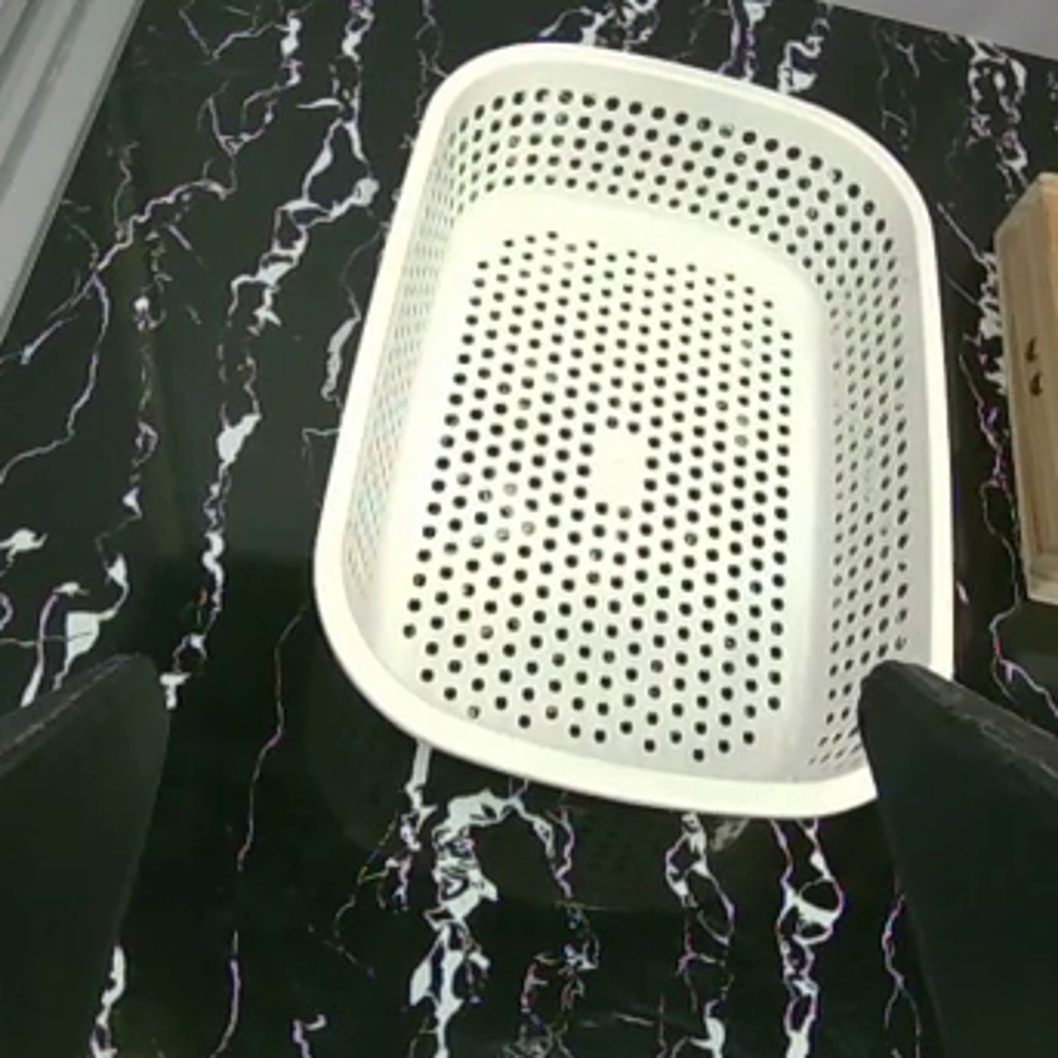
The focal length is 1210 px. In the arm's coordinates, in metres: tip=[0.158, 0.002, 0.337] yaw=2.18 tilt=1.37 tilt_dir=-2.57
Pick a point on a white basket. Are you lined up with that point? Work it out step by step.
White basket: at (640, 510)
Where the gripper would land if it went straight down: (364, 1003)
Gap right in the image: about 0.109 m
Gap up in the image: about 0.215 m
Image right, in the arm's axes = (cos(yaw), sin(yaw)) = (cos(2.18), sin(2.18)) = (-0.572, 0.820)
Image up, in the arm's axes = (-sin(yaw), cos(yaw)) = (-0.820, -0.572)
Move = gap right * image right + gap up * image up = 0.109 * (-0.572, 0.820) + 0.215 * (-0.820, -0.572) = (-0.239, -0.034) m
New position = tip + move = (0.158, 0.002) + (-0.239, -0.034) = (-0.081, -0.032) m
Length of the move = sqrt((-0.239)^2 + (-0.034)^2) = 0.241 m
Lined up (within 0.02 m)? 0.241 >= 0.02, so no
